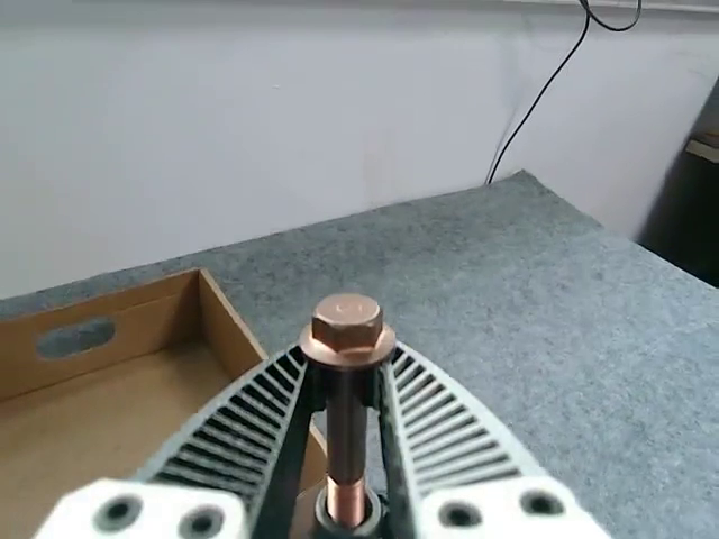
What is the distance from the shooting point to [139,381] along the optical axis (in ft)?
1.227

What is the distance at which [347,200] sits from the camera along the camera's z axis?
592 mm

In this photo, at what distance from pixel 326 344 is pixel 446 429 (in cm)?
3.4

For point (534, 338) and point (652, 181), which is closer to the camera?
point (534, 338)

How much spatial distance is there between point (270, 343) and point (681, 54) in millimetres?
852

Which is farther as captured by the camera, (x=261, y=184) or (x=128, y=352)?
(x=261, y=184)

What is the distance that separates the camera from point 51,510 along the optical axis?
289 millimetres

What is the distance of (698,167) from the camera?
1.160m

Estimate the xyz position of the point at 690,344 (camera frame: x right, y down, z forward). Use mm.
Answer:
(315, 72, 484)

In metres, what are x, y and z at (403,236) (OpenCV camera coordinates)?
(0.051, -0.038, 0.590)

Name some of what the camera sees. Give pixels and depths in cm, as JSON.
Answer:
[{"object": "upright copper hex bolt", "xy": [346, 328], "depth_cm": 10.5}]

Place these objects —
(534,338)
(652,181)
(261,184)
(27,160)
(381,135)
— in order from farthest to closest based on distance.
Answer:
(652,181), (381,135), (261,184), (534,338), (27,160)

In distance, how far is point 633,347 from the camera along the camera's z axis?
1.541 feet

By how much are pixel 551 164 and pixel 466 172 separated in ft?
0.623

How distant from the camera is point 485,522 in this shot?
2.68 inches

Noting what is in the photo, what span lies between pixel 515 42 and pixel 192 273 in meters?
0.471

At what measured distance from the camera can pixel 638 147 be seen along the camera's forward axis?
3.088 ft

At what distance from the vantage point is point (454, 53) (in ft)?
1.846
